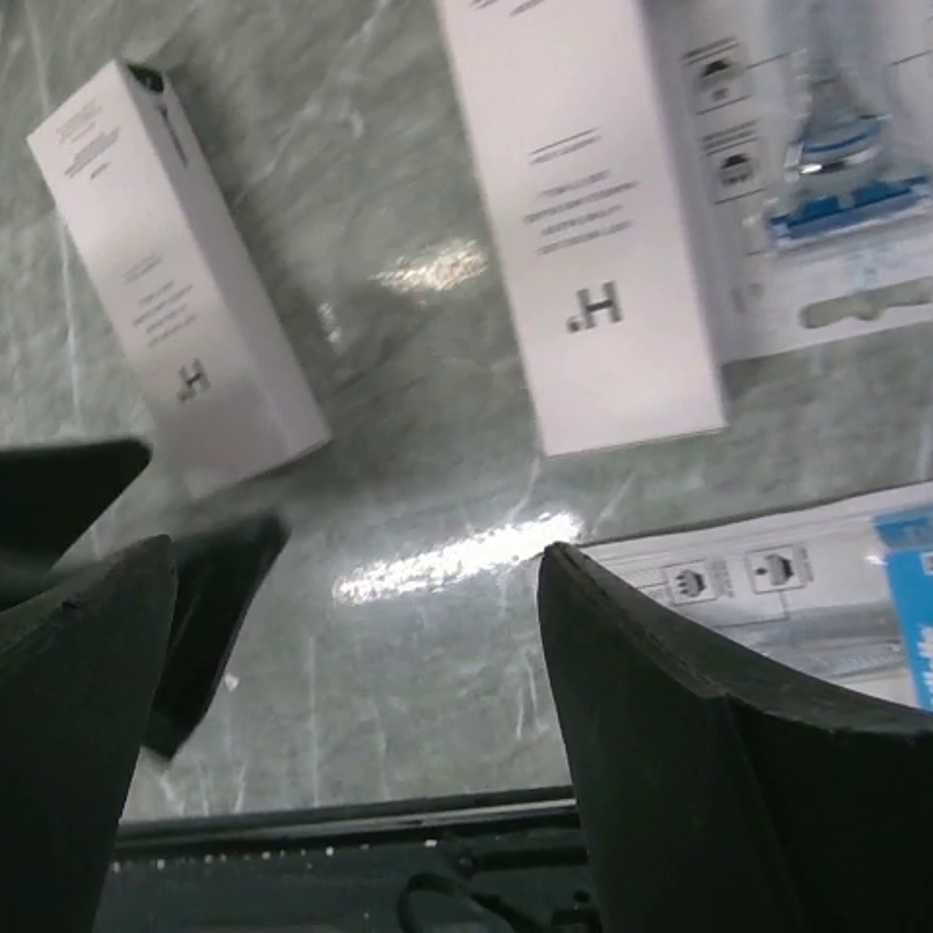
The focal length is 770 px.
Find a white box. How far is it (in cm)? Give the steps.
Pixel: (119, 156)
Endpoints: (86, 85), (262, 470)
Size in pixels = √((262 − 86)² + (470 − 85)²) = 423 px
True size ≈ 16.4 cm
Distance from the camera = focal length × true size ÷ size in pixels = 770 × 16.4 ÷ 423 = 29.9 cm
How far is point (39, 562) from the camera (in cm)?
30.7
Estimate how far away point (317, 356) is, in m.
0.318
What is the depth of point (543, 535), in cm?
29.5
